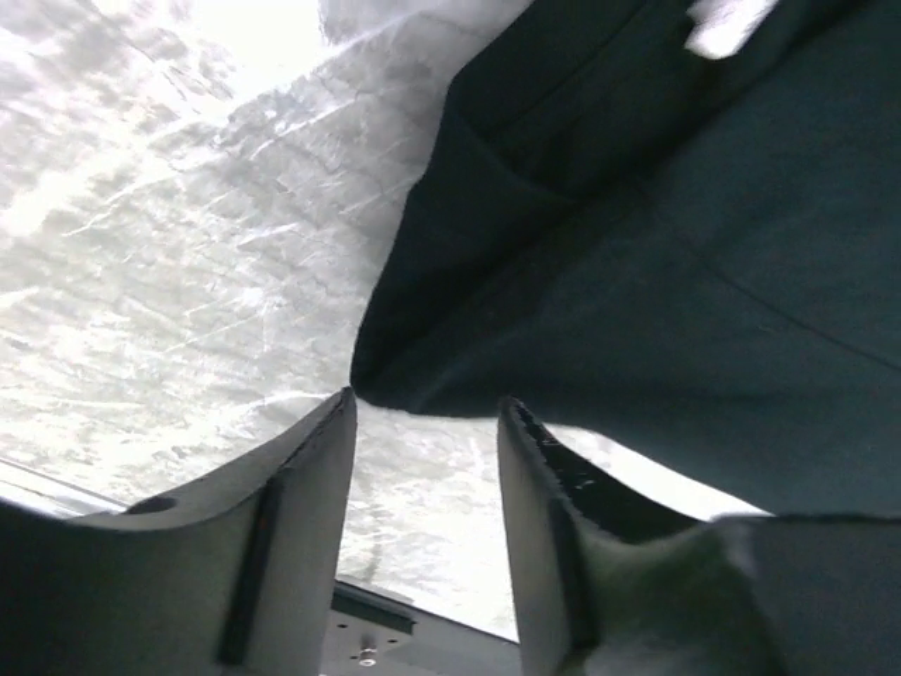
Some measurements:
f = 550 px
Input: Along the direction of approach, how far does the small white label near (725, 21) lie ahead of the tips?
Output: 4.6 cm
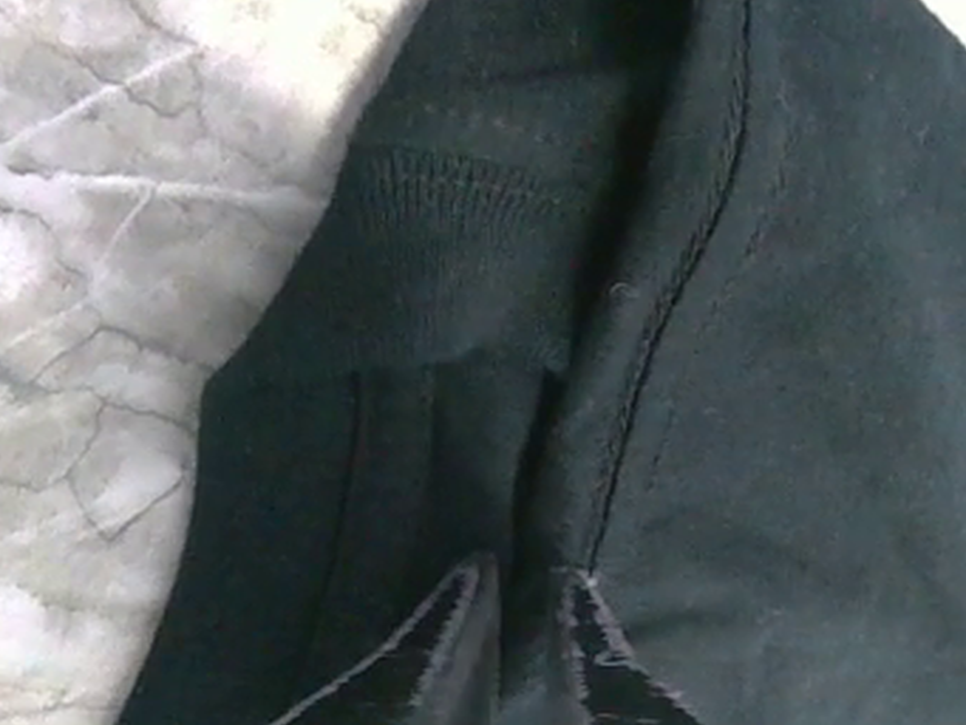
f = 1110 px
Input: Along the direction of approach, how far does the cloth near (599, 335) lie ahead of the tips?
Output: 1.5 cm
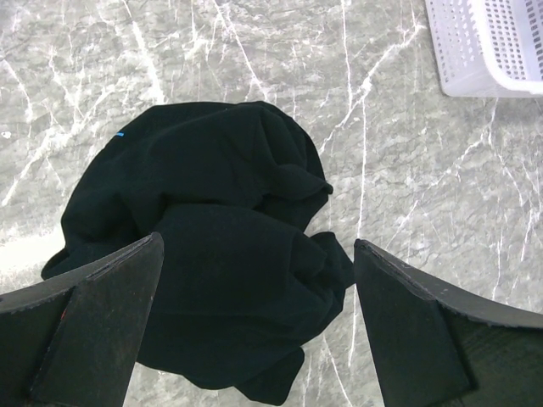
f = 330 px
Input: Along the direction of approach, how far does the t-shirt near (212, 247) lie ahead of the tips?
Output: 4.8 cm
